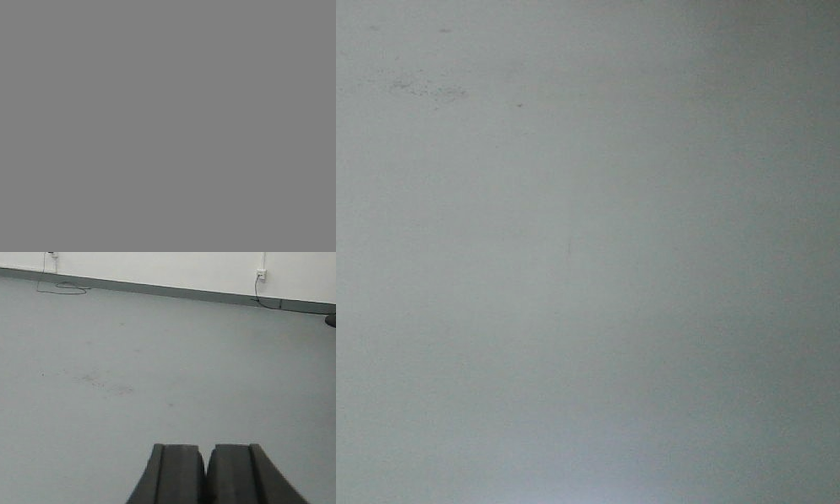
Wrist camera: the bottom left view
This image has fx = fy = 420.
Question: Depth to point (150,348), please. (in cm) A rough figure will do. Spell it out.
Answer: two hundred seventy-two centimetres

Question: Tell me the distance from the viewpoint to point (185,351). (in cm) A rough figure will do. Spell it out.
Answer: two hundred sixty-nine centimetres

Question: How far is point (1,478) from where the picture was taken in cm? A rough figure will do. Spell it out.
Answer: one hundred fifty-four centimetres

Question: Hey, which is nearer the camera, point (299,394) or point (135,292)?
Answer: point (299,394)

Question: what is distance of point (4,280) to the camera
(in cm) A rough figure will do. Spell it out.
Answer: four hundred thirty-three centimetres

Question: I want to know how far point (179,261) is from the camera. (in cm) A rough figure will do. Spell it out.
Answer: three hundred eighty-seven centimetres

